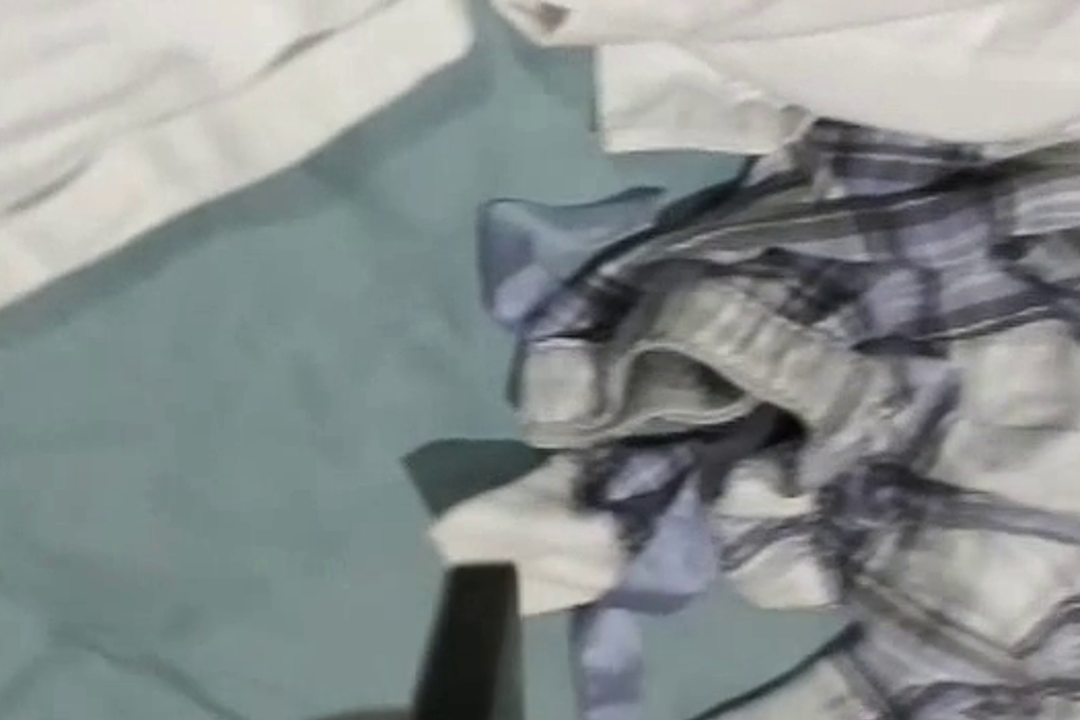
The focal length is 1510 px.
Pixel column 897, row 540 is 0.043m above the bed.
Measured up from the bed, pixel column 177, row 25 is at 0.022m.
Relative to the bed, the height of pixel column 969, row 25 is 0.039m.
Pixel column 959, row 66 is 0.036m above the bed.
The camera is 0.527m above the bed.
